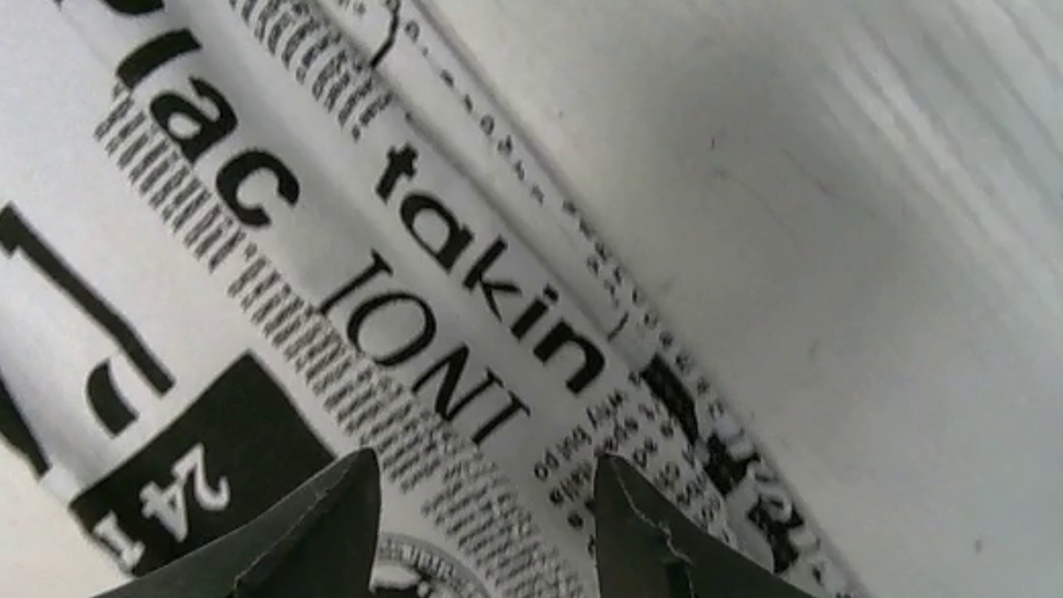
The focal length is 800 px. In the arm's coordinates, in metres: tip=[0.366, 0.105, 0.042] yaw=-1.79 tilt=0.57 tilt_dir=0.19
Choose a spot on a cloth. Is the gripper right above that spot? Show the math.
Cloth: pixel (276, 290)
Where the gripper would land: (522, 415)
Error right in the picture: about -0.057 m
Error up in the picture: about 0.024 m
Picture right, in the arm's axes = (cos(yaw), sin(yaw)) = (cos(-1.79), sin(-1.79)) = (-0.217, -0.976)
Picture up, in the arm's axes = (-sin(yaw), cos(yaw)) = (0.976, -0.217)
Move = error right * picture right + error up * picture up = -0.057 * (-0.217, -0.976) + 0.024 * (0.976, -0.217) = (0.036, 0.050) m
Goal = tip + move = (0.366, 0.105) + (0.036, 0.050) = (0.402, 0.155) m
Distance to move = sqrt(0.036^2 + 0.050^2) = 0.062 m
Lined up (within 0.02 m)? 0.062 >= 0.02, so no
